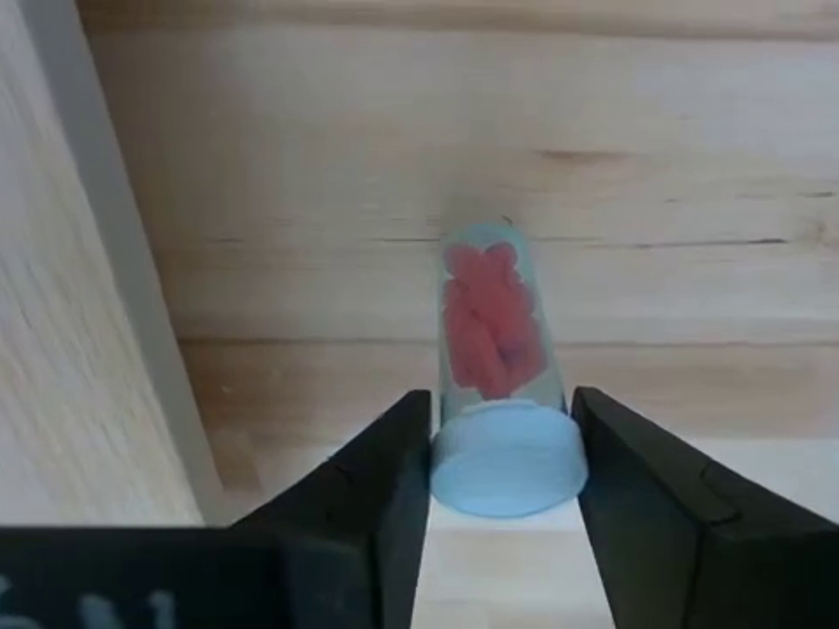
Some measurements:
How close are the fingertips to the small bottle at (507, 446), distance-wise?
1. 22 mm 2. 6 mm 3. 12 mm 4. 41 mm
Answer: 1. 22 mm
